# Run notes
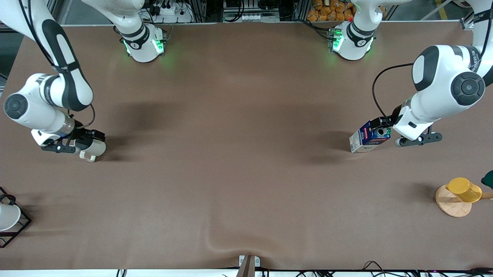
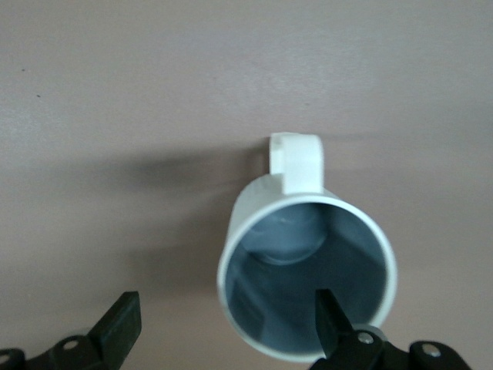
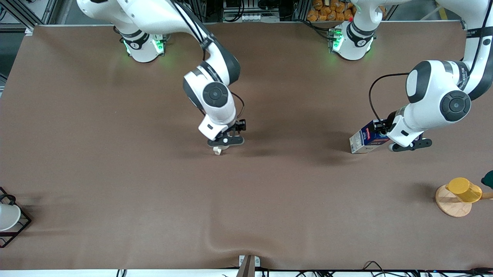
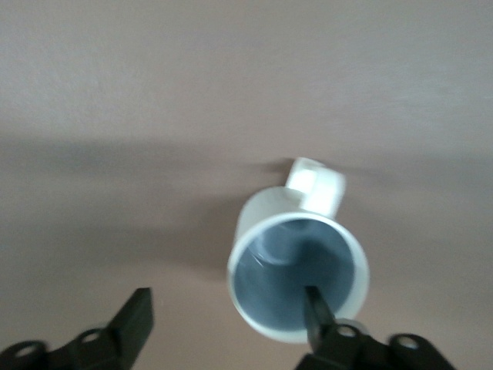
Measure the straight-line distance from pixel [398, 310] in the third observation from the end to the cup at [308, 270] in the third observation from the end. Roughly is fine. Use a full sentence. The straight-line distance between pixel [398, 310] in the third observation from the end and the cup at [308, 270] in the third observation from the end is 99 millimeters.
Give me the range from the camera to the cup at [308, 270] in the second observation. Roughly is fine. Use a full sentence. The depth at the cup at [308, 270] in the second observation is 210 millimeters.
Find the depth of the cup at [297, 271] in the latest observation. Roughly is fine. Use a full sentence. The range from the camera to the cup at [297, 271] in the latest observation is 246 millimeters.
